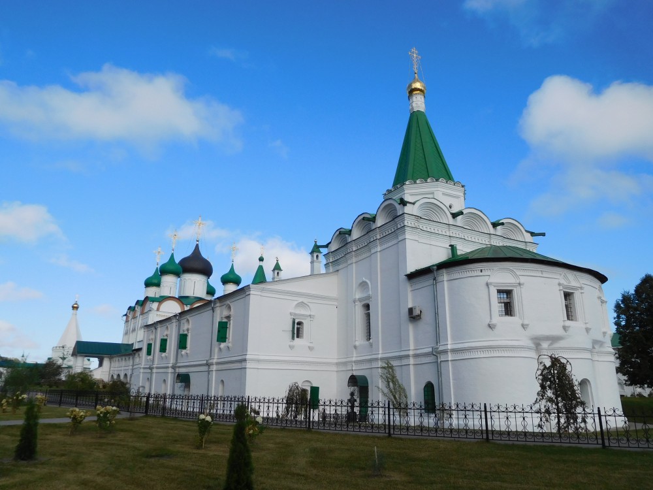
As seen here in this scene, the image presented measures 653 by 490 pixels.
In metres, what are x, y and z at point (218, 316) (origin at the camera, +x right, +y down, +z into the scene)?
(-5.52, 3.66, 24.42)

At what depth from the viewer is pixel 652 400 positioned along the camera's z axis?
1287 inches

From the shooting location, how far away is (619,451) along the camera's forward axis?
33.7ft

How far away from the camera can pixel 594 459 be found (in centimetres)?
941

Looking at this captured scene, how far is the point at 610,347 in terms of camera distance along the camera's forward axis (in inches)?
717

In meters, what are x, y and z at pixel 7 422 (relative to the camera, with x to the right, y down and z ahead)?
(-10.18, 5.66, 15.24)

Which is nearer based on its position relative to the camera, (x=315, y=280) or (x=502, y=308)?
(x=502, y=308)

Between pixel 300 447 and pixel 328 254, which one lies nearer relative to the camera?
pixel 300 447

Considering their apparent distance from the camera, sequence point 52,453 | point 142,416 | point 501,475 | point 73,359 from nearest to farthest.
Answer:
point 501,475 → point 52,453 → point 142,416 → point 73,359

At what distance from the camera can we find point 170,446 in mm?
11047

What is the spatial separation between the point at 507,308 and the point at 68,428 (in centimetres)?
1447

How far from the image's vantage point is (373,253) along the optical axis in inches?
842

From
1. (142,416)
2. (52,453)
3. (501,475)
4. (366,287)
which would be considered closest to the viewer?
(501,475)

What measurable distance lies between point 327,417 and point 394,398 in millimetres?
3272

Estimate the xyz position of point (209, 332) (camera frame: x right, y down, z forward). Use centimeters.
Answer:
(-614, 462, 2516)

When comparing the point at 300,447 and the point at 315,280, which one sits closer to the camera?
the point at 300,447

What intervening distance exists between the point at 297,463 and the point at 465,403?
812 cm

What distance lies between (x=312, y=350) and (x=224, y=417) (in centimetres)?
513

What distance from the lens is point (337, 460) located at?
9.61 metres

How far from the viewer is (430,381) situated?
17344 mm

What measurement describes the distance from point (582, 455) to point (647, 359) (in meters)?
20.3

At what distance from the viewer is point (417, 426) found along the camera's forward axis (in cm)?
1616

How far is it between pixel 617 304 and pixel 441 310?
16.2m
